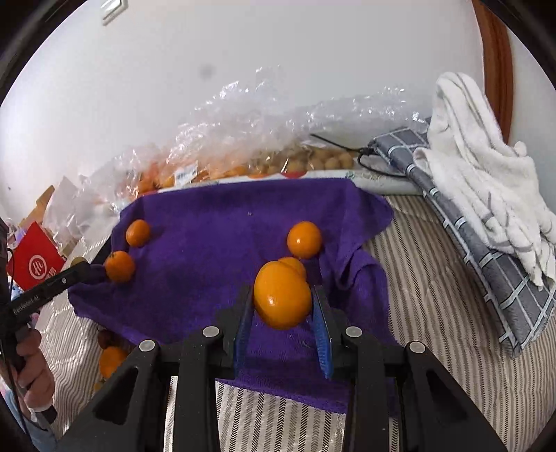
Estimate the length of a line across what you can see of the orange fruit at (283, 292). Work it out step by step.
Real size ≈ 3.0 cm
Edge pixels: (260, 316), (300, 276)
Size in the image = √((300 - 260)² + (316 - 276)²) = 57 px
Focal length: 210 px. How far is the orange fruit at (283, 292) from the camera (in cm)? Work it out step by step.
Depth = focal length · real size / size in the image = 210 · 3.0 / 57 = 11.1 cm
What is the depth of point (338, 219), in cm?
20.8
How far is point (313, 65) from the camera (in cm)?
25.8
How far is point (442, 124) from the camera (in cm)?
21.1
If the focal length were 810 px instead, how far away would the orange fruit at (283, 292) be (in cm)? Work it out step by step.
Depth = focal length · real size / size in the image = 810 · 3.0 / 57 = 42.6 cm
